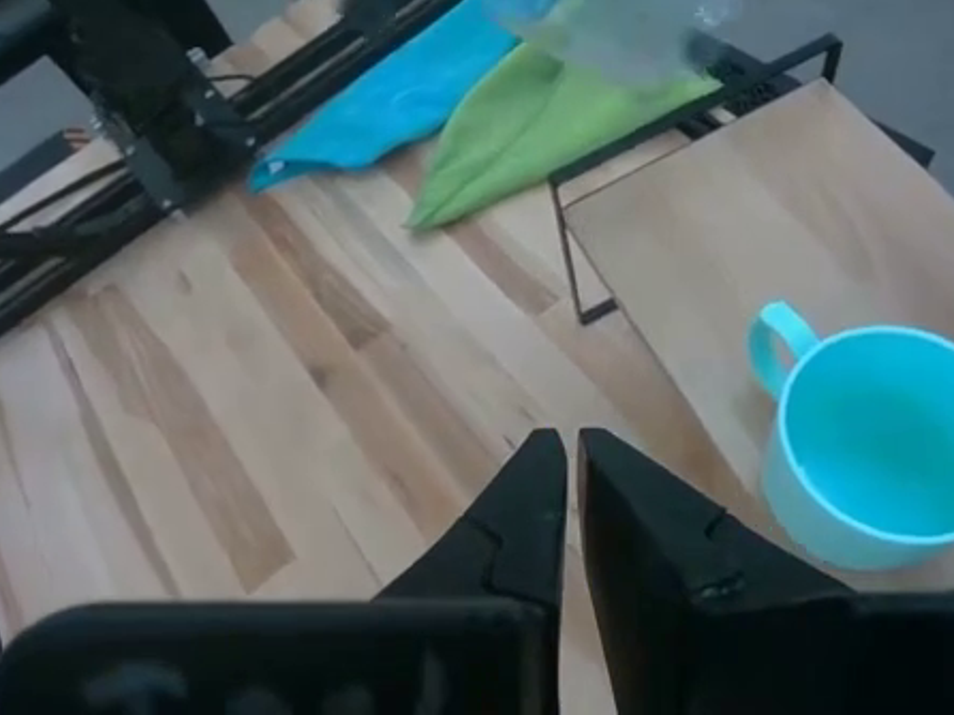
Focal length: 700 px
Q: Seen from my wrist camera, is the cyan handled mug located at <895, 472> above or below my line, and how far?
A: Down by 11.2 centimeters.
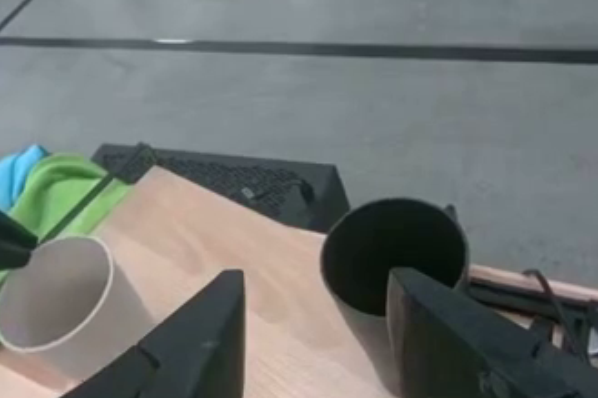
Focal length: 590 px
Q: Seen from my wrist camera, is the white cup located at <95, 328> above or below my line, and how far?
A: Down by 15.0 centimeters.
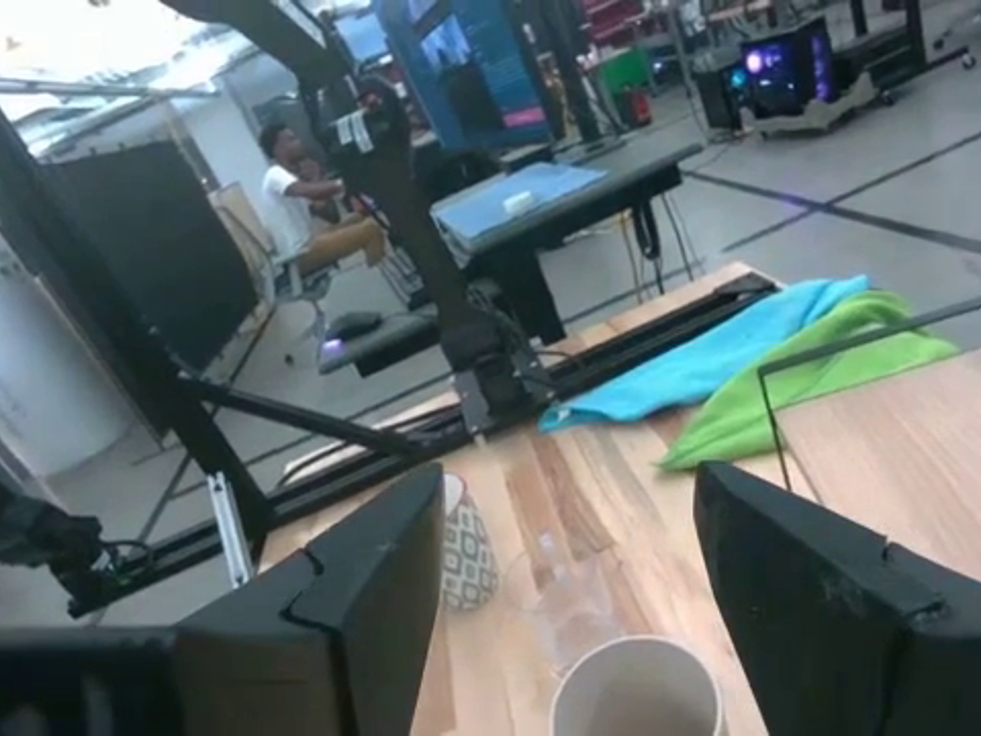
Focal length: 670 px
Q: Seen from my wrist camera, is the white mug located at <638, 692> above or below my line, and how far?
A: Down by 23.2 centimeters.
